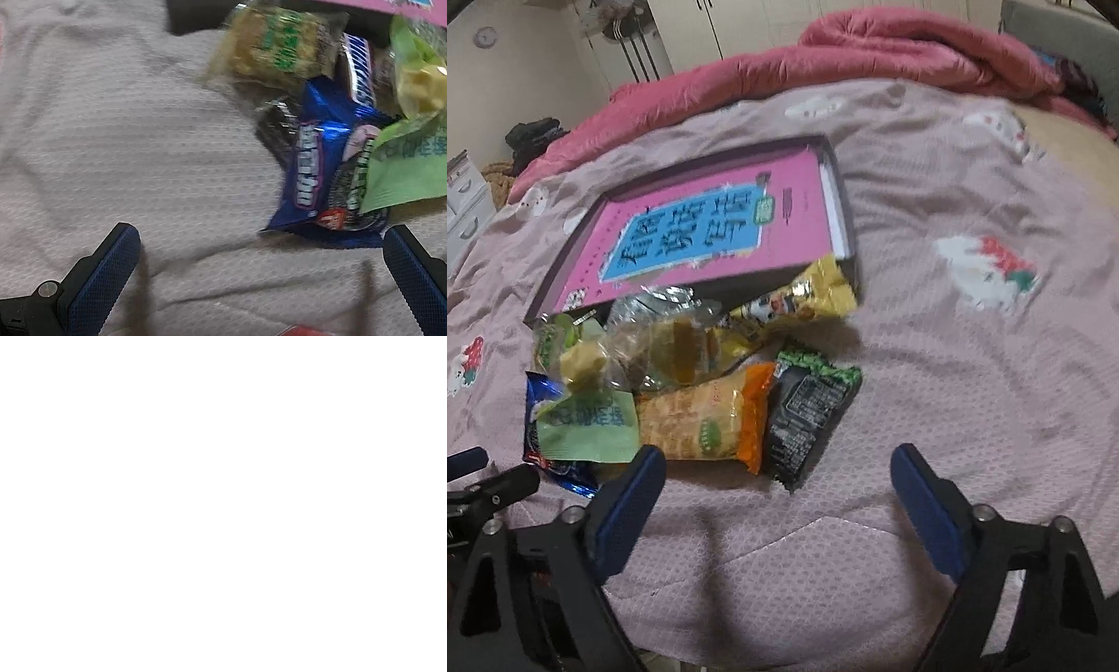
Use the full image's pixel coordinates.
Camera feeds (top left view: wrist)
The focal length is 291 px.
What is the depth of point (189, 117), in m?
0.145
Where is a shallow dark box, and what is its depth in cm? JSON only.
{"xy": [195, 8], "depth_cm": 15.7}
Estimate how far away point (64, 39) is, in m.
0.143
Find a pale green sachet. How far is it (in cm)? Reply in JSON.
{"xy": [416, 169], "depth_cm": 13.7}
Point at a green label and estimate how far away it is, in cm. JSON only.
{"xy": [284, 46], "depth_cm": 14.4}
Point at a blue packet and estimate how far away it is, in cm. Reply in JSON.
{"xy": [313, 178], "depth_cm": 11.8}
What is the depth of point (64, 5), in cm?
15.4
